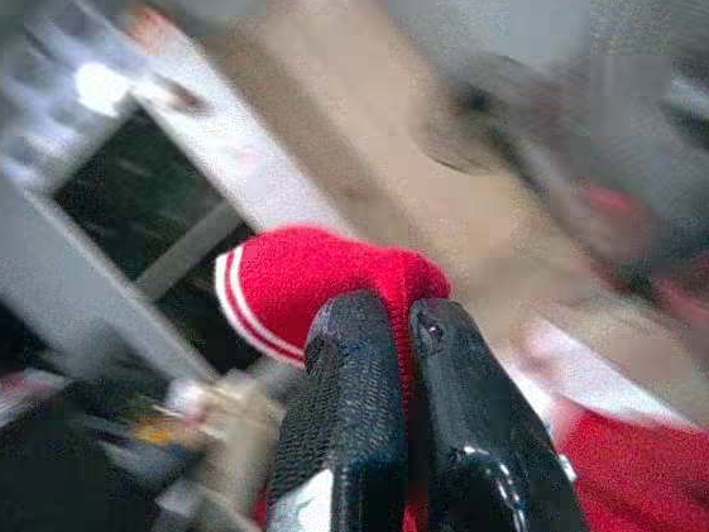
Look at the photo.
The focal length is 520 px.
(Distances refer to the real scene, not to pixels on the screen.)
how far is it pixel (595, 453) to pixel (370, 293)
367 millimetres
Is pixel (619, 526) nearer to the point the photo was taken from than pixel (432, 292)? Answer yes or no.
No
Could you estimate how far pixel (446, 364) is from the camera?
66 millimetres
